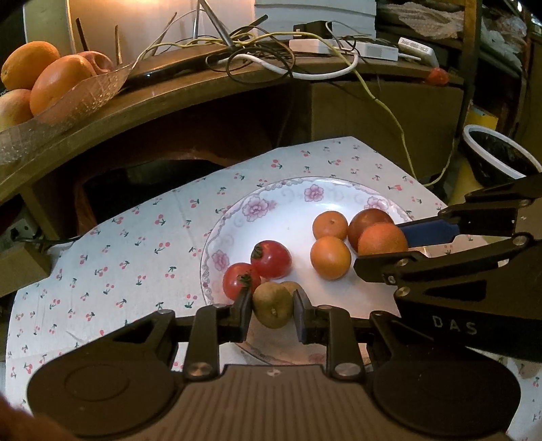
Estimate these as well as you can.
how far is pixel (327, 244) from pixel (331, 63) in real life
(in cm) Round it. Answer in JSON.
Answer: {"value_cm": 26}
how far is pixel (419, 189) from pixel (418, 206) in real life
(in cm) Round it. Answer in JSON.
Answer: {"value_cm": 3}
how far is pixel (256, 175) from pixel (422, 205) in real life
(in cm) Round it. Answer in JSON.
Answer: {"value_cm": 20}
